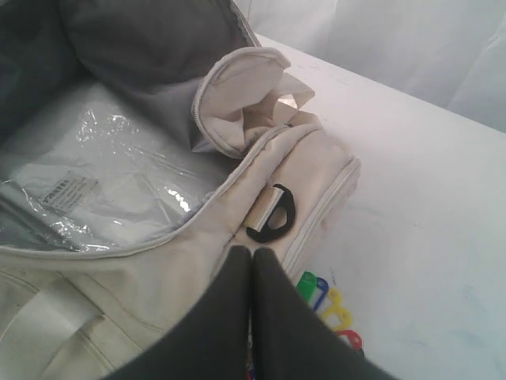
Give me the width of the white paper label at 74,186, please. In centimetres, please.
Just about 4.1 cm.
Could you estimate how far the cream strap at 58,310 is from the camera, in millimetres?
Its depth is about 252 mm.
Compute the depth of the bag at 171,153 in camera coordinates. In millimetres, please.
It's roughly 416 mm from the lens.
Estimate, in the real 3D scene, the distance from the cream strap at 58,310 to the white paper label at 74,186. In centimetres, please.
They're about 14.9 cm apart.
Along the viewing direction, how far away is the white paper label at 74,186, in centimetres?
37.2 cm.
